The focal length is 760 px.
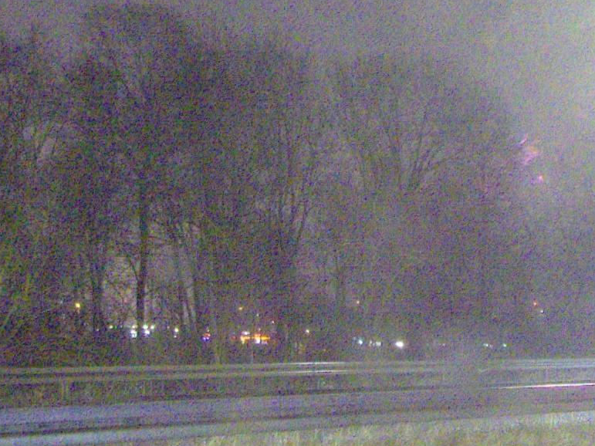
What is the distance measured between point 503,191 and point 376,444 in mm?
35934

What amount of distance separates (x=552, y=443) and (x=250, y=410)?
3.69m

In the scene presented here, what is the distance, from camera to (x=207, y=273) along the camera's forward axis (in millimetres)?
26162

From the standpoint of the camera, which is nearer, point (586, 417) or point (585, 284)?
point (586, 417)

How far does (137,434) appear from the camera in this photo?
5.93 meters

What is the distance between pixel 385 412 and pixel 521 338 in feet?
195

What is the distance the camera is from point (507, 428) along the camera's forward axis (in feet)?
28.2

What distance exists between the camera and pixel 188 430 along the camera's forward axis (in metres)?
6.21

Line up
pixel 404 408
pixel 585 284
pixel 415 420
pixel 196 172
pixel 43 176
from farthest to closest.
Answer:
1. pixel 585 284
2. pixel 196 172
3. pixel 43 176
4. pixel 415 420
5. pixel 404 408

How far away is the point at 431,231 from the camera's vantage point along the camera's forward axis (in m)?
22.9

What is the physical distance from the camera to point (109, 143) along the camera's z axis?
74.2 feet

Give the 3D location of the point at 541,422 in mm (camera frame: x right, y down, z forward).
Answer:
(2949, 2310, 8950)

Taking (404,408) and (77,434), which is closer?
(77,434)

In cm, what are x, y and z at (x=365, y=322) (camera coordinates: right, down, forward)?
(212, 297, 2349)

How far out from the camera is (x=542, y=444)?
804 centimetres

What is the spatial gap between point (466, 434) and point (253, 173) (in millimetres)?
16991

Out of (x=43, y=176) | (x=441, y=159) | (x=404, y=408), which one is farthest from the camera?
(x=441, y=159)

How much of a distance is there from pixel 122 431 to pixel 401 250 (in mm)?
18240

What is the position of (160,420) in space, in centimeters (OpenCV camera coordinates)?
(-113, 155, 614)

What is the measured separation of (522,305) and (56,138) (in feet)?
169

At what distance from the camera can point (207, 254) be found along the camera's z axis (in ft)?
85.8

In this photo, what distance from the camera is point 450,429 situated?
327 inches
